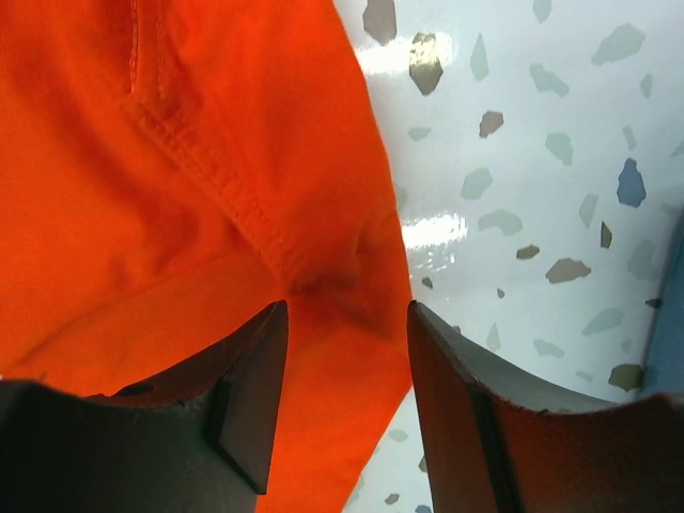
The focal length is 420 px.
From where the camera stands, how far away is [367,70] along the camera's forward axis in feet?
0.495

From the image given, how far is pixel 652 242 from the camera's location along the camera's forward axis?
0.614 ft

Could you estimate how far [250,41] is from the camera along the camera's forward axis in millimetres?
137

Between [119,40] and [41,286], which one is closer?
[119,40]

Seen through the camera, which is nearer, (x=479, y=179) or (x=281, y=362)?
(x=281, y=362)

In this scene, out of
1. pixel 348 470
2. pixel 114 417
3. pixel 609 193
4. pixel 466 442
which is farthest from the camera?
pixel 348 470

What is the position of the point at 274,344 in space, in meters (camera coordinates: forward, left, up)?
(0.124, 0.022, -0.024)

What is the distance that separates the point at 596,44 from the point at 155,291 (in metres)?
0.192

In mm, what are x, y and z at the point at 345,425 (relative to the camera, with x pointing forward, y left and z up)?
(187, 2, -72)

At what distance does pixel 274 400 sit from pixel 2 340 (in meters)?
0.115

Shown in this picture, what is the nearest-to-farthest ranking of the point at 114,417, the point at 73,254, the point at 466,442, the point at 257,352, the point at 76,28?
the point at 114,417 → the point at 466,442 → the point at 257,352 → the point at 76,28 → the point at 73,254

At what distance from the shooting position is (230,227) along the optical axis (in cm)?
15.6

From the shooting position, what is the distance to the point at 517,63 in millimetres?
156

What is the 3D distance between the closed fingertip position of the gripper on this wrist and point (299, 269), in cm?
2.7

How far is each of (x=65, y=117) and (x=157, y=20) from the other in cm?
4.5

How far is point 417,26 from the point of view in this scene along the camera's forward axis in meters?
0.148

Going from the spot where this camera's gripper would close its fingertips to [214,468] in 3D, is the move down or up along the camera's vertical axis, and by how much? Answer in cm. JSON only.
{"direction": "down", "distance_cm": 1.8}

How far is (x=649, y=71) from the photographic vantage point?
162 mm

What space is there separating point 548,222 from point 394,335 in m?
0.081

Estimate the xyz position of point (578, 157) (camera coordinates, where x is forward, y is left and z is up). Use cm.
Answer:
(17.0, -9.3, 4.3)

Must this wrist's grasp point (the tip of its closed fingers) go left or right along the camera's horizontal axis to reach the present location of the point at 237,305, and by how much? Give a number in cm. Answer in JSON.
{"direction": "left", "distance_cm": 4.3}

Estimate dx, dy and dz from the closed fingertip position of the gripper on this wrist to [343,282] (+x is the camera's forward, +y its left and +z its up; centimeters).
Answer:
(1.7, 0.1, 1.0)

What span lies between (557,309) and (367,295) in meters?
0.093

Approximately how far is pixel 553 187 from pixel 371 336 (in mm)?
97

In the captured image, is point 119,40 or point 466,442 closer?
point 466,442

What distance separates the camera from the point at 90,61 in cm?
13.4

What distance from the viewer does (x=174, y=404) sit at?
0.061 meters
